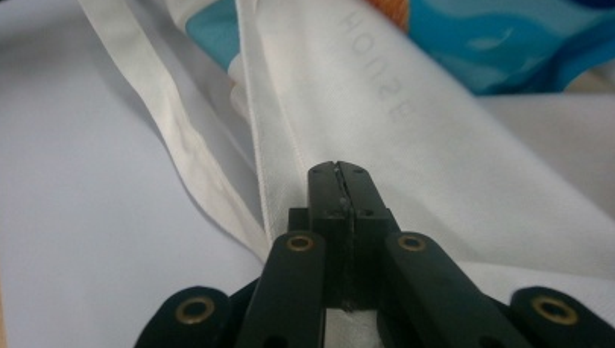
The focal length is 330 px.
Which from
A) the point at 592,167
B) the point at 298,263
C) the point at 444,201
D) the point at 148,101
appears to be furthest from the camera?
the point at 148,101

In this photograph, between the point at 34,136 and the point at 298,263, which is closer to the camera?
the point at 298,263

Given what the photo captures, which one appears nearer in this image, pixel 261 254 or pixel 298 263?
pixel 298 263

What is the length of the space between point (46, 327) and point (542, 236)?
0.711 feet

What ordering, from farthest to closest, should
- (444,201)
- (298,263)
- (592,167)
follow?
(592,167), (444,201), (298,263)

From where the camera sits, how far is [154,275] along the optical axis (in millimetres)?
159

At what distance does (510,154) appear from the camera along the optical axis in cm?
14.0

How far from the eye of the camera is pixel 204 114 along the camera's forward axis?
210 millimetres

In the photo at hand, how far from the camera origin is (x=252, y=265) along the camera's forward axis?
0.157 m

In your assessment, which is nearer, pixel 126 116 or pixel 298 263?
pixel 298 263

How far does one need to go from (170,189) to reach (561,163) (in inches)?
8.27

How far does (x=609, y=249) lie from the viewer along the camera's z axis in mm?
117

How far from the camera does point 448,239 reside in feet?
0.432

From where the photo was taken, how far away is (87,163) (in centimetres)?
19.9

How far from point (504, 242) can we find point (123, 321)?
166mm

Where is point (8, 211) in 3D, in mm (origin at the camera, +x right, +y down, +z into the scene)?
(-169, 21, 186)

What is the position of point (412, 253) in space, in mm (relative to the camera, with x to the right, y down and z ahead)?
(22, 17, 69)

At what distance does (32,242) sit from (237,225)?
112mm

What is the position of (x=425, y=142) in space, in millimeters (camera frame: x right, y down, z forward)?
(54, -15, 152)

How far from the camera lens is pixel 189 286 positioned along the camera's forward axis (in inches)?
6.08

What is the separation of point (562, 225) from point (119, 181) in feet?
0.710

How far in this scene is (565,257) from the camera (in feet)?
0.394

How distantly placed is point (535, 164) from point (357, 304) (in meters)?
0.107
